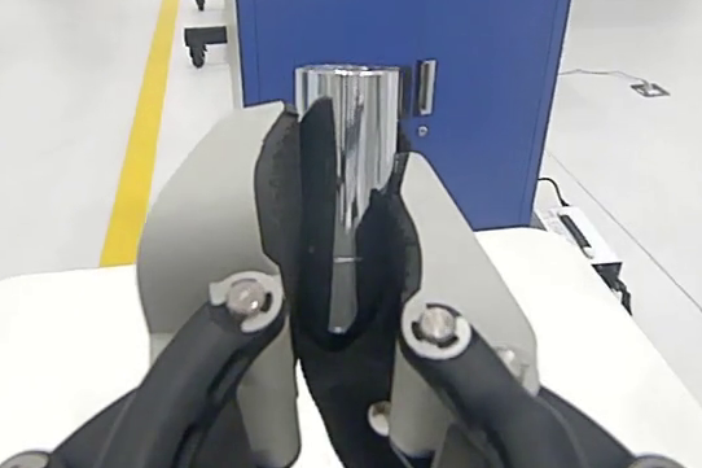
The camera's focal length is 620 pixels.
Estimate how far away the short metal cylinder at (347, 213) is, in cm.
11.3
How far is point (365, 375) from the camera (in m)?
0.109
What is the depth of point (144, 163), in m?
1.995
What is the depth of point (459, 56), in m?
1.167
